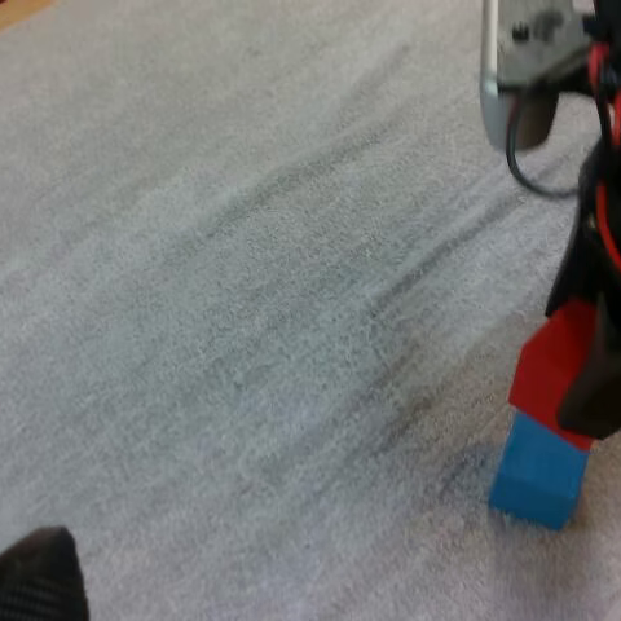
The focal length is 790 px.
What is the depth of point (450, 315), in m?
0.44
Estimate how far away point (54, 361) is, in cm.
44.8
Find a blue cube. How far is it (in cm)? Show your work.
Pixel: (540, 478)
Endpoints: (502, 459), (581, 484)
Apparent size = √((581 − 502)² + (484 − 459)²) = 83 px
True size ≈ 3.6 cm
Distance from the camera = focal length × true size ÷ apparent size = 790 × 3.6 ÷ 83 = 34.3 cm
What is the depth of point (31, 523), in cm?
39.3
